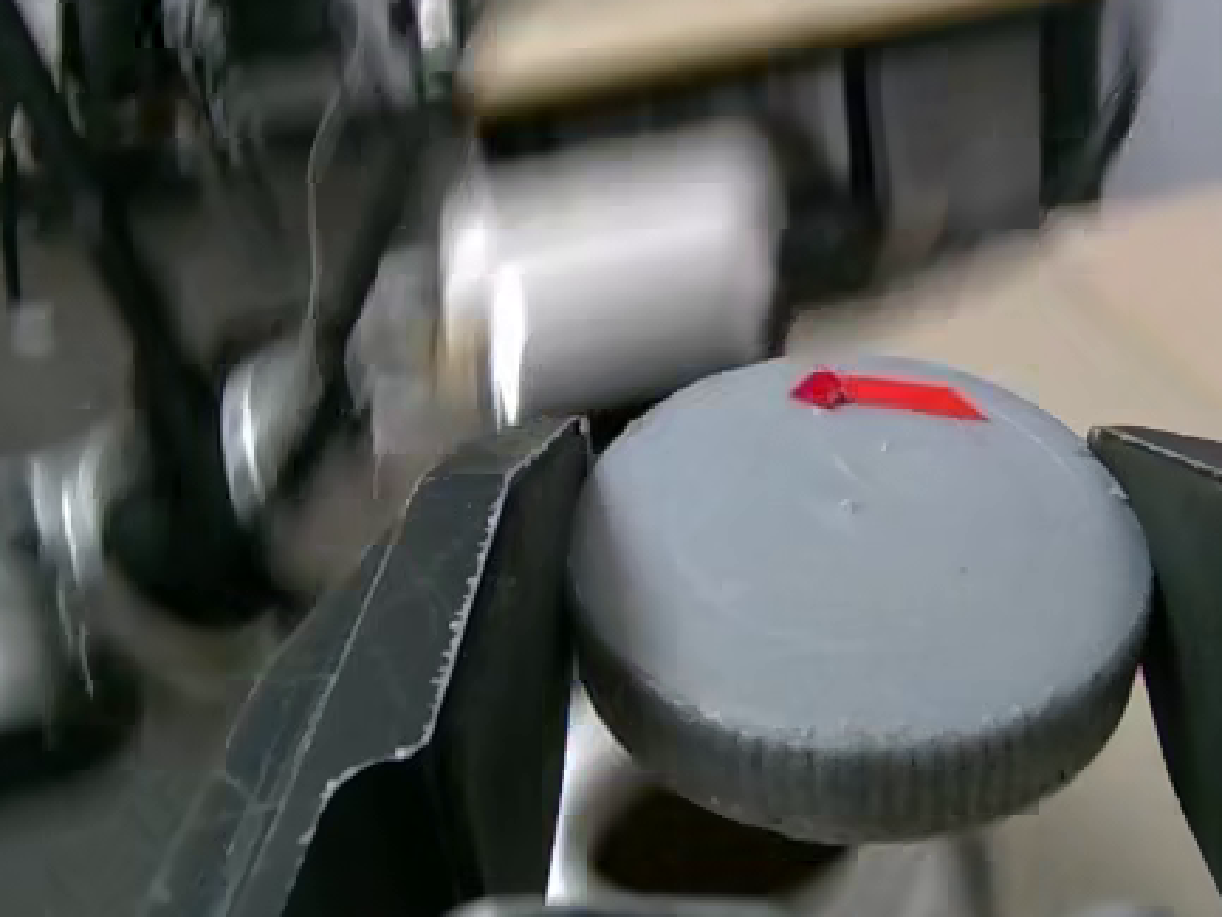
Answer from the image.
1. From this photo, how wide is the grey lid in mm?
44
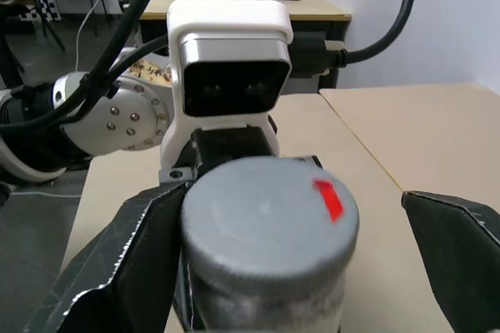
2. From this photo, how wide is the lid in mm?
44
